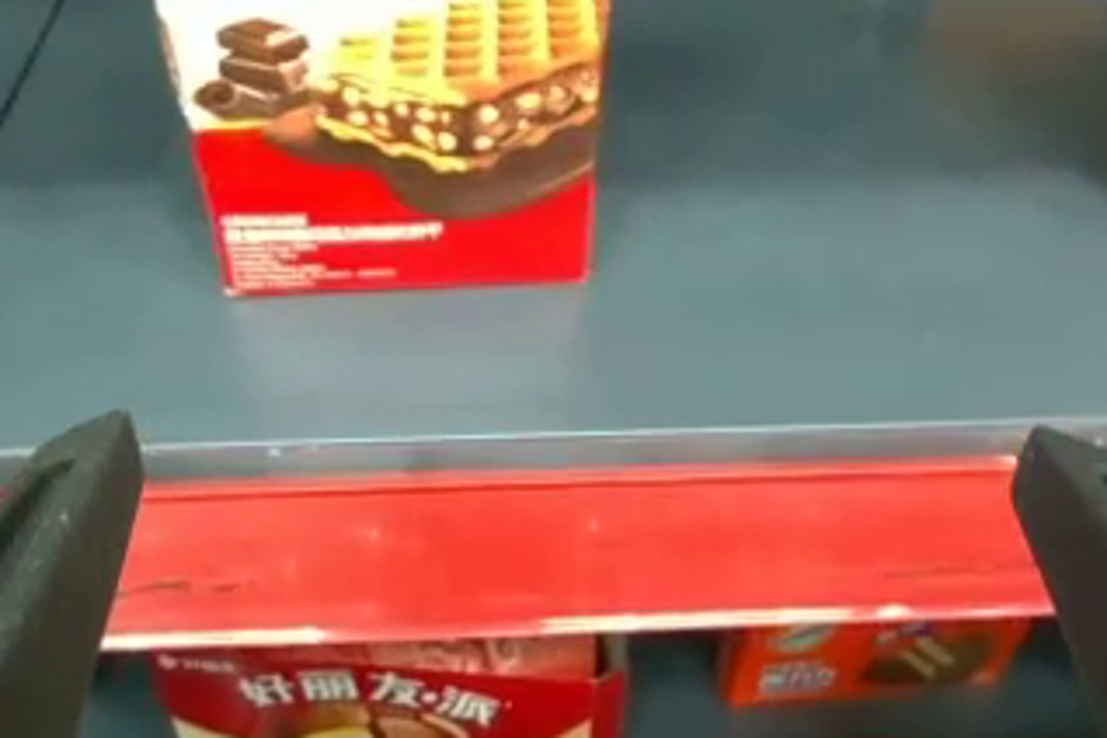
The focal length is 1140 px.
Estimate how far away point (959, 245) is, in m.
0.307
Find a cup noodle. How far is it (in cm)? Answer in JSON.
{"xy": [478, 711], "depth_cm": 57.4}
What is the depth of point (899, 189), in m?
0.326
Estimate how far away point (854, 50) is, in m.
0.385
